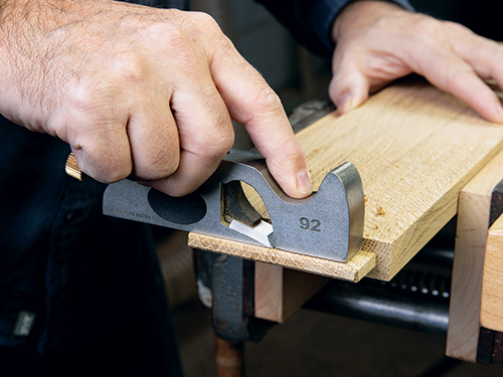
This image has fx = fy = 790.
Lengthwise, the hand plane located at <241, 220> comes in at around 13 centimetres.
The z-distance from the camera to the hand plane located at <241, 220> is 42 centimetres.
